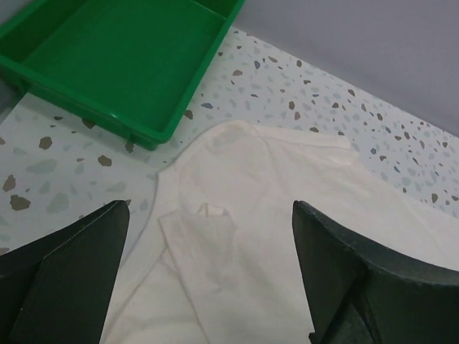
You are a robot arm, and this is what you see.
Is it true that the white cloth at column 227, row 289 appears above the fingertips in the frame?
no
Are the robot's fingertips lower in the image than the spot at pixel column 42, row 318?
no
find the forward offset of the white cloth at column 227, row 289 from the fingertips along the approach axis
5.6 cm
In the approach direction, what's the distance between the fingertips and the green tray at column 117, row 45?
39.2 cm
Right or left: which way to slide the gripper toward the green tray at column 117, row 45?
left
